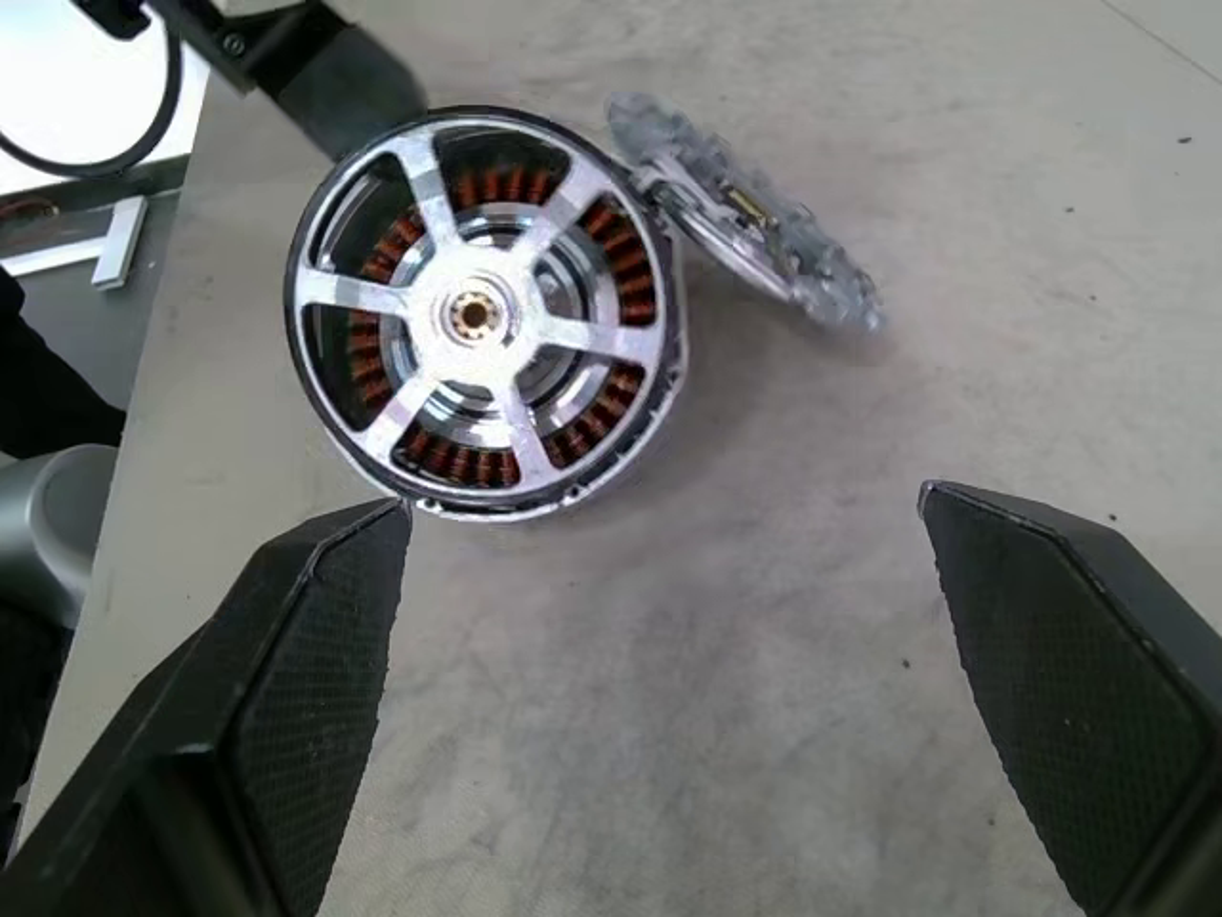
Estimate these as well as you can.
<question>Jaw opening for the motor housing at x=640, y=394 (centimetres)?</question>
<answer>Approximately 8.1 cm.</answer>
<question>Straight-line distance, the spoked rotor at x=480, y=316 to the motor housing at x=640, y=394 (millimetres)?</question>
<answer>Approximately 37 mm.</answer>
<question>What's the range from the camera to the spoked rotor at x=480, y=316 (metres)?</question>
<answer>Approximately 0.156 m.</answer>
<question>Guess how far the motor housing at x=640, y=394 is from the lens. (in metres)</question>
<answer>Approximately 0.155 m.</answer>
